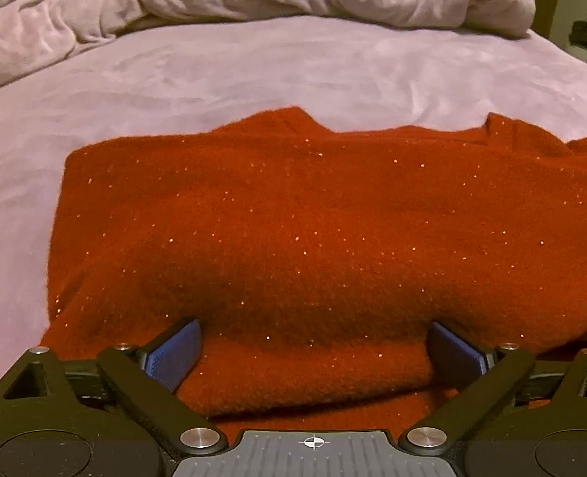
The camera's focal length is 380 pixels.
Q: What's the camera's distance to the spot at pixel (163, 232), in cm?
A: 15.7
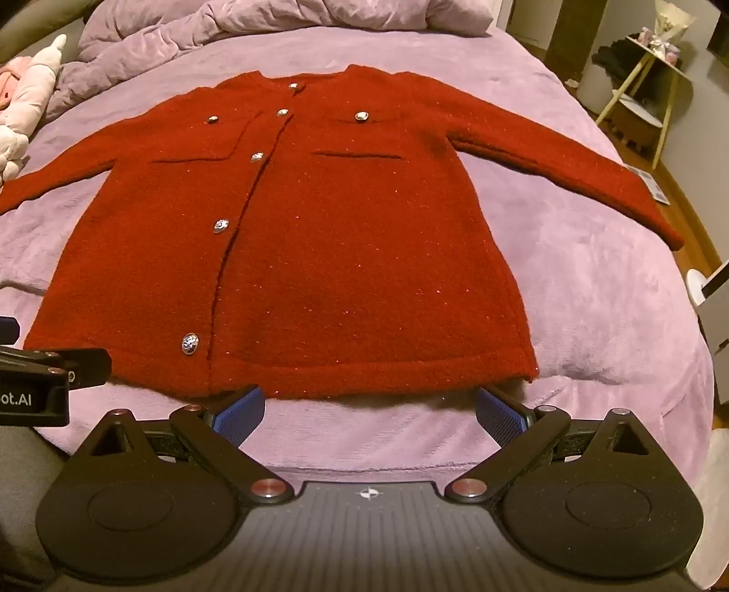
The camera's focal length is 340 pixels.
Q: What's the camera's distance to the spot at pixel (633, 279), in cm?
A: 29.3
